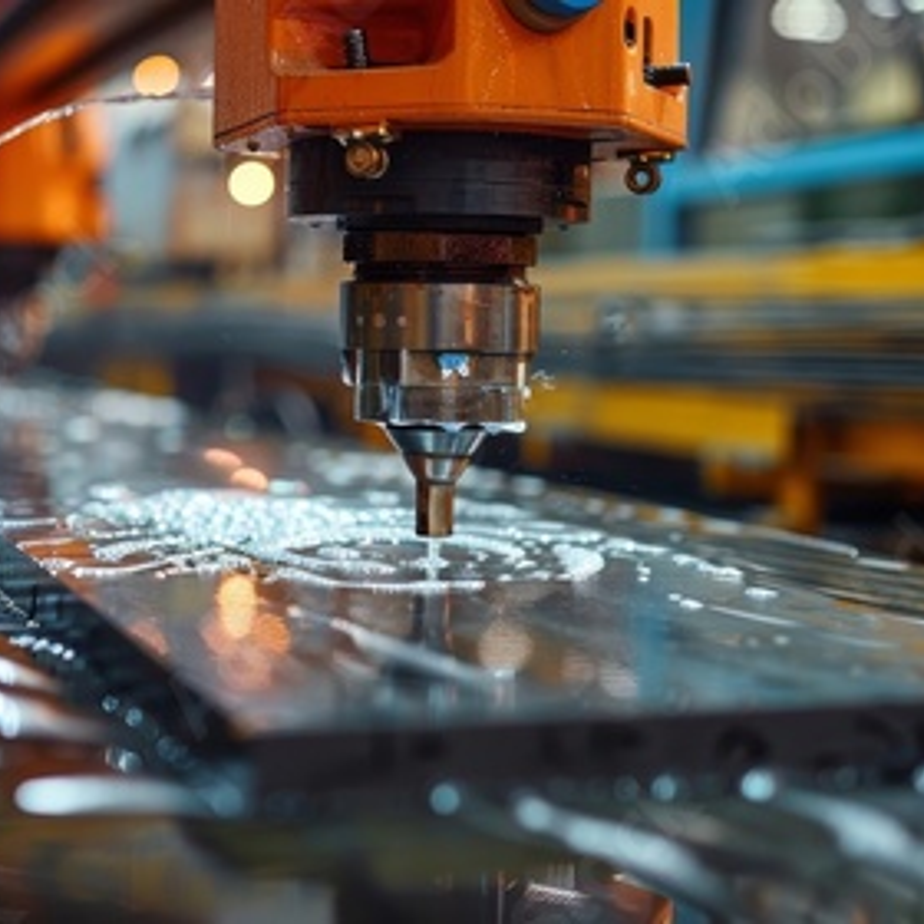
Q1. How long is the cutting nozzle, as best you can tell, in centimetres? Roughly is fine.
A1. 5 cm

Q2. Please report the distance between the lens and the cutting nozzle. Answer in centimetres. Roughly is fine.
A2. 121 cm

